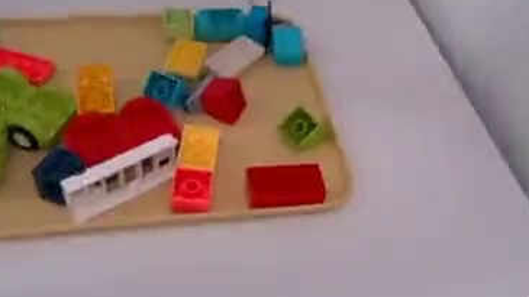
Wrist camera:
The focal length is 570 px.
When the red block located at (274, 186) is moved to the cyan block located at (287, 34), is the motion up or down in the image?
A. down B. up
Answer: B. up
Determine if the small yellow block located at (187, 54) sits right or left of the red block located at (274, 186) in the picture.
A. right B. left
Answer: B. left
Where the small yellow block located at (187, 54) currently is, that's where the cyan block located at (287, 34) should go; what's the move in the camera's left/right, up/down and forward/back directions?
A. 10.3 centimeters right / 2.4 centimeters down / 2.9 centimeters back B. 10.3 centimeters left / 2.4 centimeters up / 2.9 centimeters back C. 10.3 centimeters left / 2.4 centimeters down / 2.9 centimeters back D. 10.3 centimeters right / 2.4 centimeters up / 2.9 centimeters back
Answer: C. 10.3 centimeters left / 2.4 centimeters down / 2.9 centimeters back
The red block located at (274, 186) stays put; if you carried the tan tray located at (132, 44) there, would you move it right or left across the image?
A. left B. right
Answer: B. right
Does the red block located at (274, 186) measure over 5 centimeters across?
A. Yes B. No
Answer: B. No
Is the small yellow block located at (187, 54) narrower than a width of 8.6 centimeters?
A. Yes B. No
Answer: A. Yes
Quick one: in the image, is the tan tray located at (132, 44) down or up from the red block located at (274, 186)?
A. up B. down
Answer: A. up
